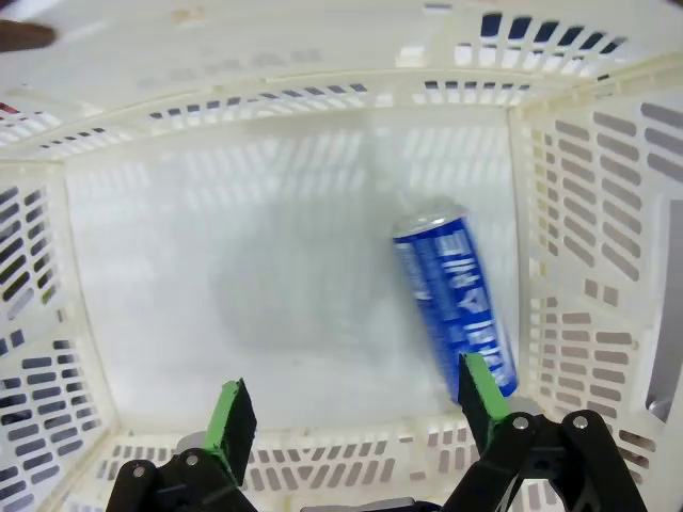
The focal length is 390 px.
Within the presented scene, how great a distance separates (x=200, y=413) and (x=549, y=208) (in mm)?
290

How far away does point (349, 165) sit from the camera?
9.83 inches

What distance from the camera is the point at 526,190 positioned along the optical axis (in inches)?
9.65

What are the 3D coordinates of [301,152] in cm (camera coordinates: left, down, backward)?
(2.2, -7.4, -24.6)

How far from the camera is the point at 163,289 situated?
25.4 cm

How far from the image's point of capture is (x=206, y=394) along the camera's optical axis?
10.50 inches

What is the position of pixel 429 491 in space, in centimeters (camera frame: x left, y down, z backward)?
(-6.1, 14.7, -21.7)

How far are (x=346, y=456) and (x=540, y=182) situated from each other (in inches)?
9.13

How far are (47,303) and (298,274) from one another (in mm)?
183

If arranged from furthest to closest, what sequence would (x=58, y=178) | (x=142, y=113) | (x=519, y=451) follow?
(x=58, y=178)
(x=142, y=113)
(x=519, y=451)

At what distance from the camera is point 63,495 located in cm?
18.1

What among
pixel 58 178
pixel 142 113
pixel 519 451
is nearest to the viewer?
pixel 519 451

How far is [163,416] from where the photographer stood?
0.876 feet

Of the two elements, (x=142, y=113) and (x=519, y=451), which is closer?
(x=519, y=451)

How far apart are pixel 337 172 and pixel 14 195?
0.221 metres

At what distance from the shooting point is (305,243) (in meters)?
0.257

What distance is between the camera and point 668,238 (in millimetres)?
132

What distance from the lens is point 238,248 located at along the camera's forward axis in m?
0.254

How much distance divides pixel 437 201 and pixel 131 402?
275 millimetres

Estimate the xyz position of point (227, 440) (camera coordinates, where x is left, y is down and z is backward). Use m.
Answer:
(0.033, 0.054, -0.107)

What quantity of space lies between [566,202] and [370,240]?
0.130m

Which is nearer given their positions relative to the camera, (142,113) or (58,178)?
(142,113)
